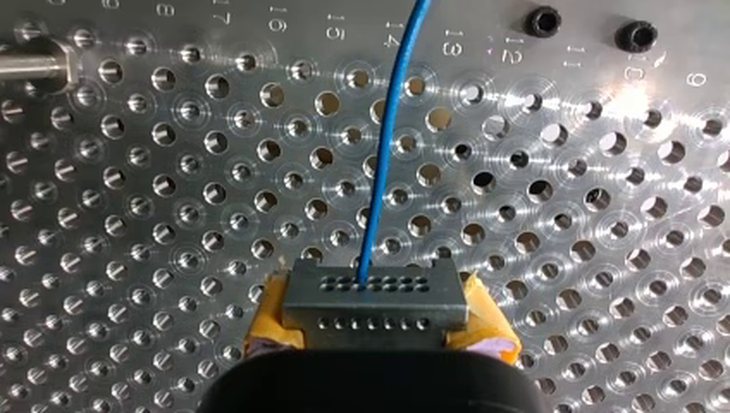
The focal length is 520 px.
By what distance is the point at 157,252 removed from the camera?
211mm

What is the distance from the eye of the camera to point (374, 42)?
17.7 centimetres

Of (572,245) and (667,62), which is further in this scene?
(572,245)

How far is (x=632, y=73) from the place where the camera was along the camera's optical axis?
0.172 meters

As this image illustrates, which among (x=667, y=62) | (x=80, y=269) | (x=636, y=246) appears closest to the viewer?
(x=667, y=62)

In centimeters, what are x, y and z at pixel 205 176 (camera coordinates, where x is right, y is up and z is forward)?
(-6.2, 1.7, 19.9)

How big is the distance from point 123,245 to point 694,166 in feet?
0.710

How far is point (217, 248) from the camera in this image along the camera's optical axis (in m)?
0.210

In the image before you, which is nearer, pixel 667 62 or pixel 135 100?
pixel 667 62

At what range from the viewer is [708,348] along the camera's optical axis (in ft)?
0.655

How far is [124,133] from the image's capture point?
0.646 ft

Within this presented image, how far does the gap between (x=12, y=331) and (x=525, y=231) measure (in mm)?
225

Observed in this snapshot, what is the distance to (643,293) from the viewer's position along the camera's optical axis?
0.196 m

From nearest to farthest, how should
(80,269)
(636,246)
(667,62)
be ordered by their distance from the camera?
(667,62) → (636,246) → (80,269)

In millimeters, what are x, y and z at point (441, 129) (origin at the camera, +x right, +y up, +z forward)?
(26, 32, 184)

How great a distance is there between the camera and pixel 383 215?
0.197 metres

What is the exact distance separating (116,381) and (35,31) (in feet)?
0.487

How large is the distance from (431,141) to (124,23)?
116mm

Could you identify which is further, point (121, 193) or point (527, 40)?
point (121, 193)

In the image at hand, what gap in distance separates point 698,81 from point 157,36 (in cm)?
18.4

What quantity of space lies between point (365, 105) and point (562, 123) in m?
0.068

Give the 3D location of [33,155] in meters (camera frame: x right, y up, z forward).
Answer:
(-0.130, 0.026, 0.203)

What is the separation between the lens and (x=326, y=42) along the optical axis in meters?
0.179
